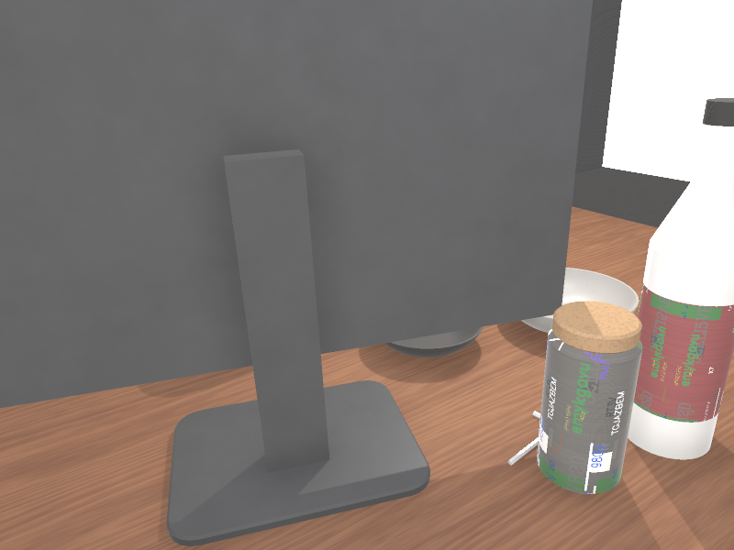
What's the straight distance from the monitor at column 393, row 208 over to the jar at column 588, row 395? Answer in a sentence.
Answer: It comes to 0.208 m.
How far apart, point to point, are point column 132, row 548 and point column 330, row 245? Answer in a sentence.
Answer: The distance is about 0.280 m.
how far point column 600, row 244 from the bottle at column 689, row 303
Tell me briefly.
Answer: Around 0.593 m, point to point.
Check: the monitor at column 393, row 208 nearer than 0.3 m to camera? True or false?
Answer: false
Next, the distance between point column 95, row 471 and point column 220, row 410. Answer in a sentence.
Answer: They're about 0.123 m apart.
